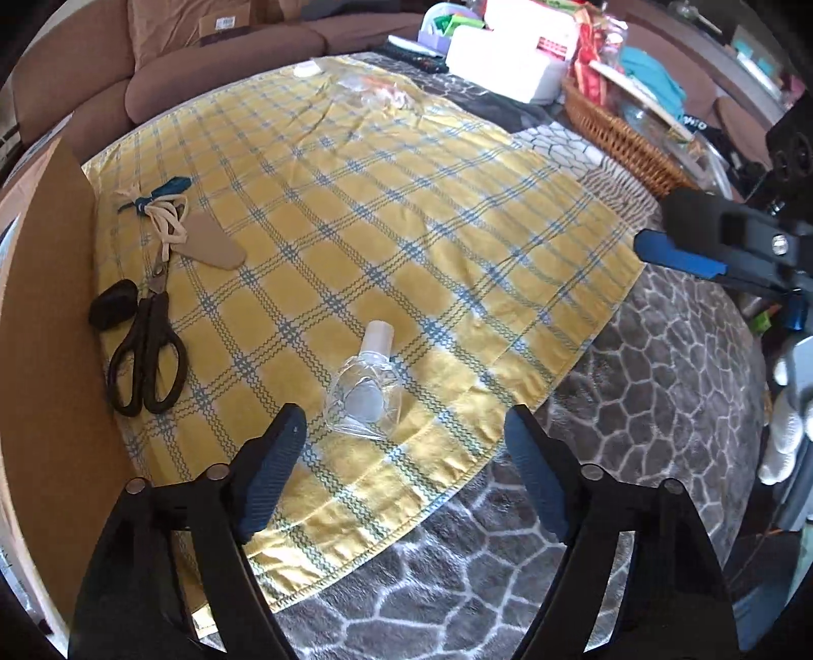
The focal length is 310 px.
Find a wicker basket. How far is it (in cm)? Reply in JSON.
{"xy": [608, 131], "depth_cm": 26.5}
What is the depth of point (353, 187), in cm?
21.2
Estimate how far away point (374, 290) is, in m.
0.17
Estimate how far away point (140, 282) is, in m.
0.15
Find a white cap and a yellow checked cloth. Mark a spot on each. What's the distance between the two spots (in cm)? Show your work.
White cap: at (379, 333), depth ≈ 15.9 cm
Yellow checked cloth: at (421, 221), depth ≈ 20.3 cm
Difference across the image ≈ 7.8 cm
Depth difference = 20.3 - 15.9 = 4.4 cm
Straight-line distance = sqrt(difference across the image^2 + depth difference^2) = sqrt(7.8^2 + 4.4^2) = 9.0 cm
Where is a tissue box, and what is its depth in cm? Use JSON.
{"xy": [512, 69], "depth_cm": 31.8}
